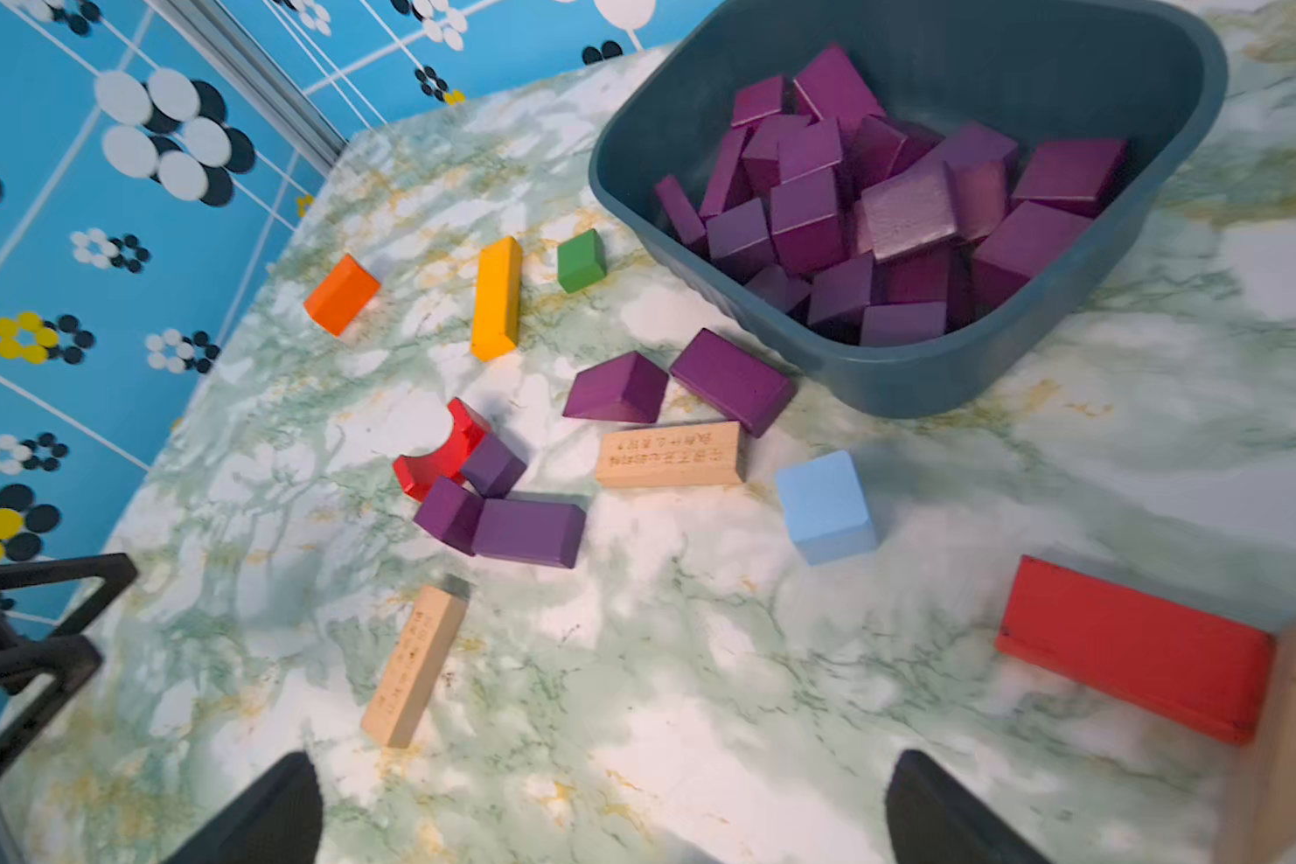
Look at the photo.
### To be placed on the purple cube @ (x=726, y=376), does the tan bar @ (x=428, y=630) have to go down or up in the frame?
up

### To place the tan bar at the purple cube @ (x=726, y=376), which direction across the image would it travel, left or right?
right

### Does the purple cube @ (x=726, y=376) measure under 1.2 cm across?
no

